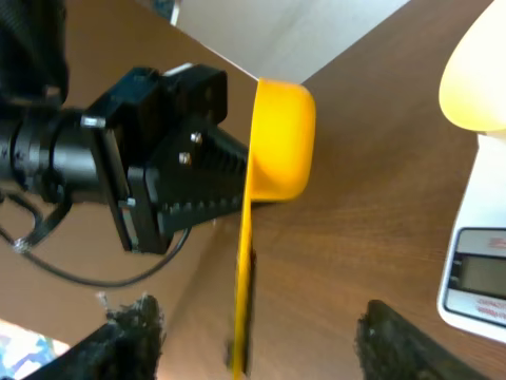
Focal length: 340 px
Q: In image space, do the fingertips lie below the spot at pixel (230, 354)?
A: No.
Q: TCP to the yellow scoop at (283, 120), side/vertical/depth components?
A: Right 0.8 cm, up 3.4 cm and forward 8.4 cm.
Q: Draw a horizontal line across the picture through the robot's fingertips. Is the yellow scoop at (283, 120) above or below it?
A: Above.
